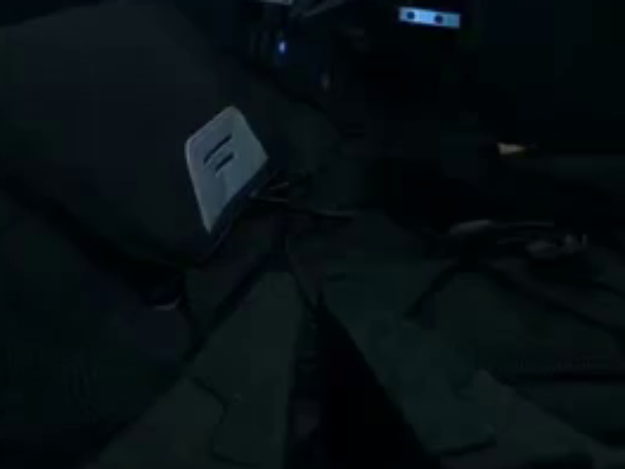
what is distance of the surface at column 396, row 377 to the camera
about 74 mm
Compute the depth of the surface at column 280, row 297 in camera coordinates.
about 97 mm
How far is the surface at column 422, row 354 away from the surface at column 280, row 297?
about 23 mm
